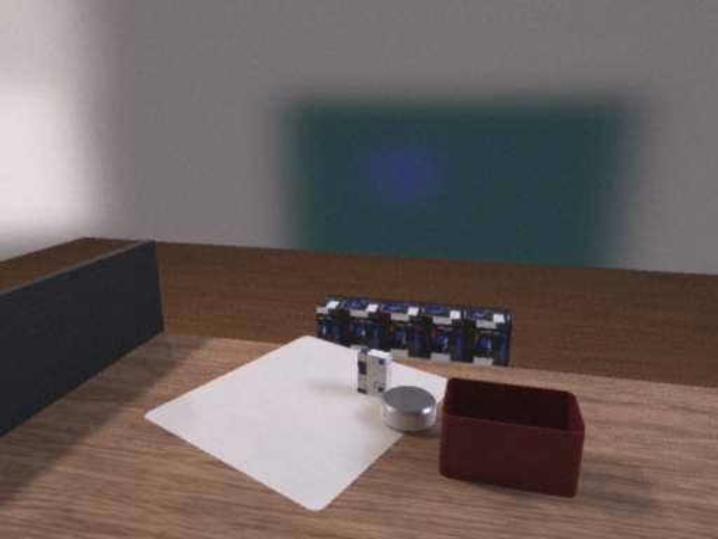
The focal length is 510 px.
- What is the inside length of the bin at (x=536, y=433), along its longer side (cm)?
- Approximately 17cm
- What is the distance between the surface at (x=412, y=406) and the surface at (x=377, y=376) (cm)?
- Approximately 10cm
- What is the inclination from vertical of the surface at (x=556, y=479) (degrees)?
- Approximately 0°
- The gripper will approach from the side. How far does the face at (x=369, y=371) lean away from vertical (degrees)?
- Approximately 0°
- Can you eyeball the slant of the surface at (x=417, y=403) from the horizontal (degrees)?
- Approximately 1°
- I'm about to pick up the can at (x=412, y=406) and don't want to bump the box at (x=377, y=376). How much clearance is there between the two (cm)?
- Approximately 2cm
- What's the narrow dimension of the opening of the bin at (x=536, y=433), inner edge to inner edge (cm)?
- Approximately 10cm
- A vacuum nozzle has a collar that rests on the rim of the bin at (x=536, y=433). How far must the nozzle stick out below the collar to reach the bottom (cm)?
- Approximately 9cm
